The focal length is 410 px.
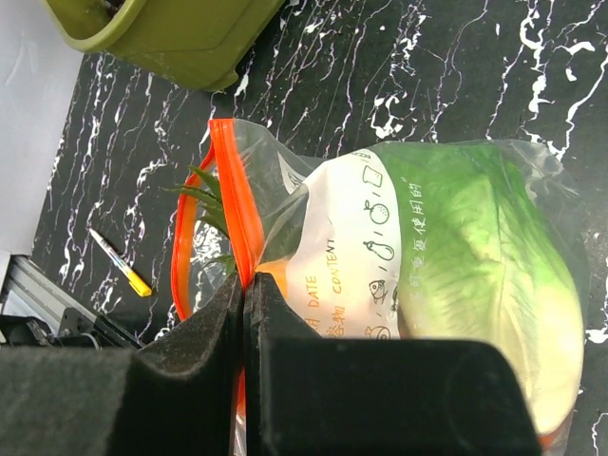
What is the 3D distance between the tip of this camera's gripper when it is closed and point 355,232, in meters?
0.048

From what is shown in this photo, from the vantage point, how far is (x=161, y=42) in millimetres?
380

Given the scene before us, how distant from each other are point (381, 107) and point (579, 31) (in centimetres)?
15.3

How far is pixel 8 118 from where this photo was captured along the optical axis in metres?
0.633

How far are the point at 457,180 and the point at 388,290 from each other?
0.237ft

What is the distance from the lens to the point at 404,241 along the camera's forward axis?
174mm

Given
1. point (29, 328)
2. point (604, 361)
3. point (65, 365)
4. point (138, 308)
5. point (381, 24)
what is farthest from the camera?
point (138, 308)

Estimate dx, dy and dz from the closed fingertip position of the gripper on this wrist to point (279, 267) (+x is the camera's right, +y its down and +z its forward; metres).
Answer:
(0.012, -0.005, 0.000)

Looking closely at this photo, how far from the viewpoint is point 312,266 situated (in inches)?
6.10

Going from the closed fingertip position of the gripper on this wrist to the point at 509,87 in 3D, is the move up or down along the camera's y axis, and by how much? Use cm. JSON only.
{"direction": "up", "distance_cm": 13.0}

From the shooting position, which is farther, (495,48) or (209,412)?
(495,48)

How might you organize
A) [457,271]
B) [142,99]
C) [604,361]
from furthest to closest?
[142,99] > [604,361] > [457,271]

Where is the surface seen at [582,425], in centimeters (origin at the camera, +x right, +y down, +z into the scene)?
(18.6, 13.2, 28.9)

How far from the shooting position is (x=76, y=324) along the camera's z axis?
1.912 feet

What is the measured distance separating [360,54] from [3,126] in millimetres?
589

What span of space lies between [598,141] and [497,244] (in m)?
0.179

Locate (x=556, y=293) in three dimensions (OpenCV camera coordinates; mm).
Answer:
(117, 31, 202)

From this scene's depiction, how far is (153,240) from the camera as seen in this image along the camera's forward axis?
1.726 ft

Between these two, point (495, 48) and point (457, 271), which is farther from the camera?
point (495, 48)

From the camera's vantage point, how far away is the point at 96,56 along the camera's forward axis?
65.3cm

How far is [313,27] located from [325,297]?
37.6cm

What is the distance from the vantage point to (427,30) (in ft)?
1.245

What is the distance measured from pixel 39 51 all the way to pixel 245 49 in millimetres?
427

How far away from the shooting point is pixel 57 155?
685 mm

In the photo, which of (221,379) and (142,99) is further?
(142,99)

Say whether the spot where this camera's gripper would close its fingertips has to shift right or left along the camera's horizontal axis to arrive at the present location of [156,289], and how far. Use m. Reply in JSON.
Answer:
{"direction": "left", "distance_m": 0.168}

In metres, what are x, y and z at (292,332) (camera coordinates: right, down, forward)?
(-0.003, 0.023, 0.089)
